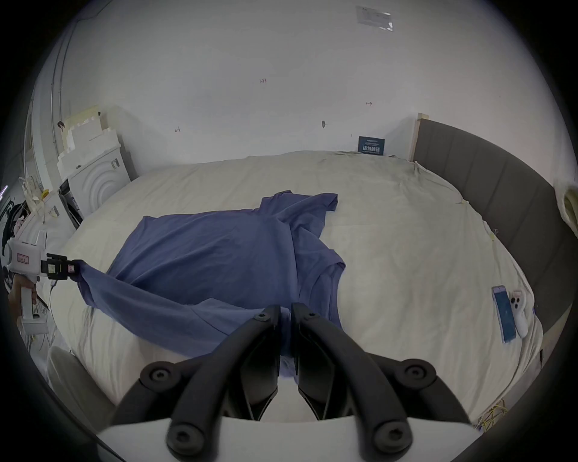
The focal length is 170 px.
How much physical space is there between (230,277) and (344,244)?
0.245 m

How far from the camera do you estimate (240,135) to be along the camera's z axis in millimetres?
940

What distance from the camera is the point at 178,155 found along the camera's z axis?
1.021 meters

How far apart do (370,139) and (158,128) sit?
4.888 ft

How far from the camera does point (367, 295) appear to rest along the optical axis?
268mm

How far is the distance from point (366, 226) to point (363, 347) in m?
0.281

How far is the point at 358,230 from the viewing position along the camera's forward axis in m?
0.389

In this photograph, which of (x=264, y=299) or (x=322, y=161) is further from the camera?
(x=322, y=161)

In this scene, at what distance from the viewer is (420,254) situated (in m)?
0.313

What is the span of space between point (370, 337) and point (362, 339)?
0.014 meters

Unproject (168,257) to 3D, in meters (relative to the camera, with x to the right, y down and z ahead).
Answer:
(-0.289, 0.063, 0.341)

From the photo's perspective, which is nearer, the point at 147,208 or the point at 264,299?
the point at 264,299

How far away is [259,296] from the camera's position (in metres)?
0.279

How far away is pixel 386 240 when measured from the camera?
357mm

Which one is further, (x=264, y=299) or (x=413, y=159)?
(x=413, y=159)

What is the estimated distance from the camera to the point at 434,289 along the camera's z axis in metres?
0.247

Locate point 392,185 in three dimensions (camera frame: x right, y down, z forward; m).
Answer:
(0.384, -0.171, 0.551)

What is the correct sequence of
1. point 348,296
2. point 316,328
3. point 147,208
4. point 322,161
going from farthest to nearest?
point 322,161 → point 147,208 → point 348,296 → point 316,328

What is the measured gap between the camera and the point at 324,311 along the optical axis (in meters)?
0.249

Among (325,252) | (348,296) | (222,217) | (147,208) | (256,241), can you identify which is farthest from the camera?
(147,208)

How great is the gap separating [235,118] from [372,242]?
102.3 cm

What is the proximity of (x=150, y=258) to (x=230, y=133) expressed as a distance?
2.983ft

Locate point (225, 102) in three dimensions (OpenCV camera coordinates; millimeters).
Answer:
(-391, -786, 797)
